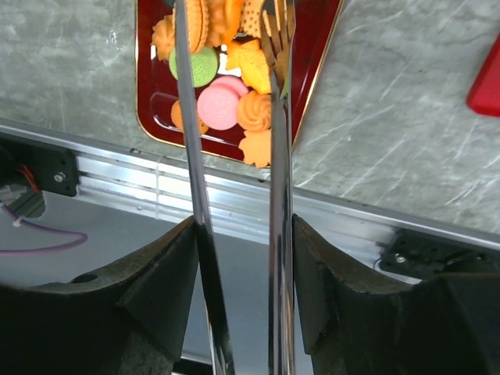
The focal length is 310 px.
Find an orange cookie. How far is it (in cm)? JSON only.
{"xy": [254, 105], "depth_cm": 29.2}
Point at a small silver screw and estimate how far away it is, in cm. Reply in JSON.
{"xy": [59, 177], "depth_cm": 38.3}
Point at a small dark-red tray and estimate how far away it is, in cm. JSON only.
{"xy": [483, 99], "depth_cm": 27.6}
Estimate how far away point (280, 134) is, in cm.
14.5
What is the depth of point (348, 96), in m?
0.30
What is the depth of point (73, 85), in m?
0.33
